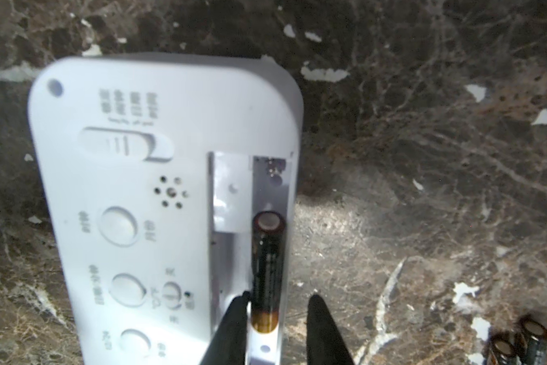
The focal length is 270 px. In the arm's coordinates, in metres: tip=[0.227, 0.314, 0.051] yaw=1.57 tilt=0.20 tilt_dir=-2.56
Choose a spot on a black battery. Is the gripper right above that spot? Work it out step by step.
Black battery: at (268, 261)
Spot straight below the gripper: (276, 305)
Gap right in the image ≈ -0.001 m
Gap up in the image ≈ 0.023 m
Image right, in the arm's axes = (cos(yaw), sin(yaw)) = (cos(1.57), sin(1.57)) = (0.001, 1.000)
Image up, in the arm's axes = (-sin(yaw), cos(yaw)) = (-1.000, 0.001)
Move = gap right · image right + gap up · image up = -0.001 · (0.001, 1.000) + 0.023 · (-1.000, 0.001) = (-0.023, -0.001) m
New position = tip + move = (0.227, 0.314) + (-0.023, -0.001) = (0.204, 0.313) m
Distance to move = √((-0.023)² + (-0.001)²) = 0.023 m
Lined up (within 0.02 m)? 0.023 ≥ 0.02, so no
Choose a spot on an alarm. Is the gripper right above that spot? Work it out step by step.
Alarm: at (142, 193)
Spot straight below the gripper: (276, 305)
Gap right in the image ≈ -0.037 m
Gap up in the image ≈ 0.042 m
Image right, in the arm's axes = (cos(yaw), sin(yaw)) = (cos(1.57), sin(1.57)) = (0.001, 1.000)
Image up, in the arm's axes = (-sin(yaw), cos(yaw)) = (-1.000, 0.001)
Move = gap right · image right + gap up · image up = -0.037 · (0.001, 1.000) + 0.042 · (-1.000, 0.001) = (-0.042, -0.037) m
New position = tip + move = (0.227, 0.314) + (-0.042, -0.037) = (0.185, 0.277) m
Distance to move = √((-0.042)² + (-0.037)²) = 0.056 m
Lined up (within 0.02 m)? 0.056 ≥ 0.02, so no
